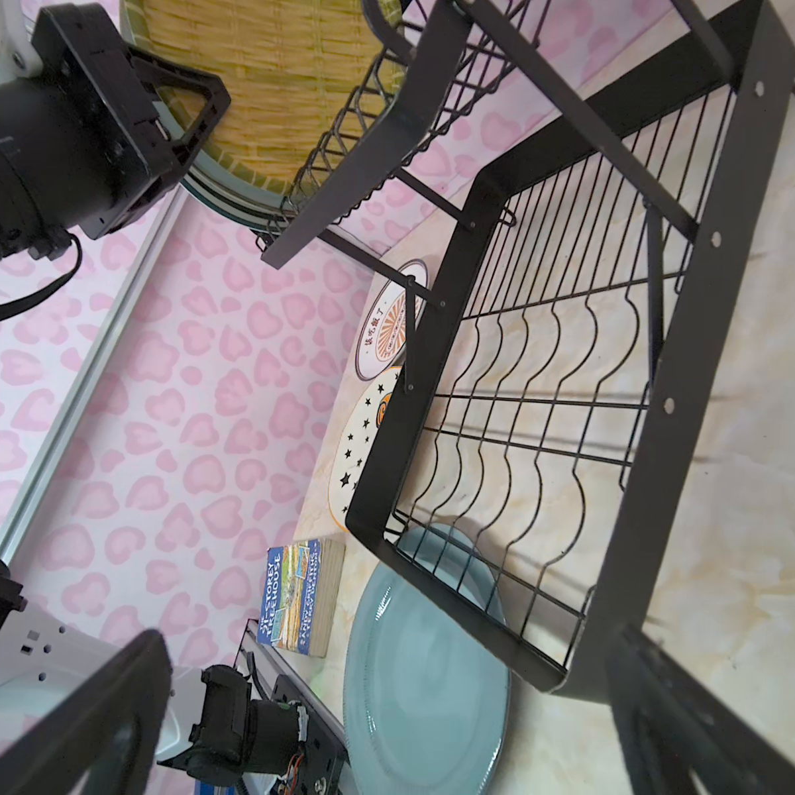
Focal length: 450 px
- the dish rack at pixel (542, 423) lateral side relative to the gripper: right
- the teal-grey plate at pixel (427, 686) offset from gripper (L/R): 42 millimeters right
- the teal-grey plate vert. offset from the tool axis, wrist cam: 288 millimeters down
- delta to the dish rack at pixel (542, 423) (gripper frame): 142 millimeters right / 102 millimeters down / 270 millimeters forward
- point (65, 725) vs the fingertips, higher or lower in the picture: lower
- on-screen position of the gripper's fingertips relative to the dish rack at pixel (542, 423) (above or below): below
